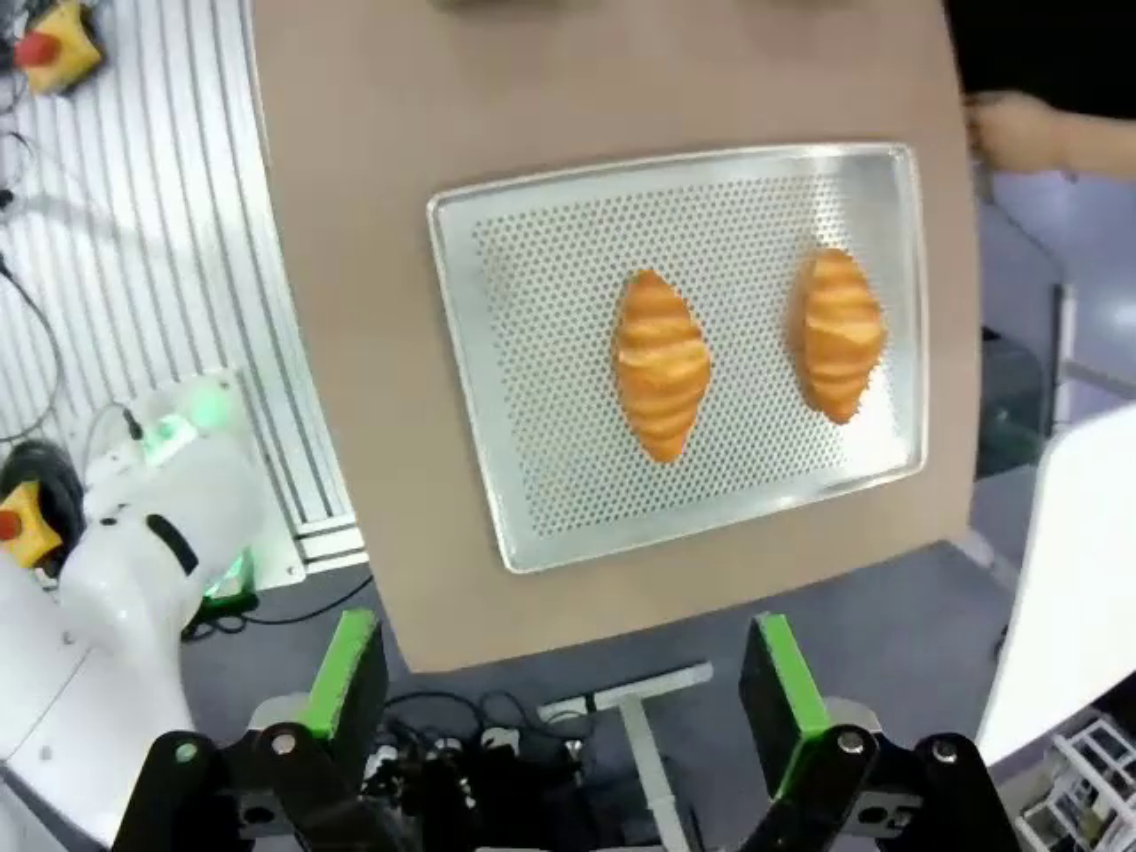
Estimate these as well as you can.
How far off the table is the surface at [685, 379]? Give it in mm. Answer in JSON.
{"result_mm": 49}

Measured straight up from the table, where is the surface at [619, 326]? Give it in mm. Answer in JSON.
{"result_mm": 18}

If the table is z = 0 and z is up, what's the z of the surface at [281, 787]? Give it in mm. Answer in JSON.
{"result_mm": 416}

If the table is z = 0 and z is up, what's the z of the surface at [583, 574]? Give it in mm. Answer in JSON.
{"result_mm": 0}

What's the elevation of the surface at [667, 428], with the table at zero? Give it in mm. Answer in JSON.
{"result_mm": 38}

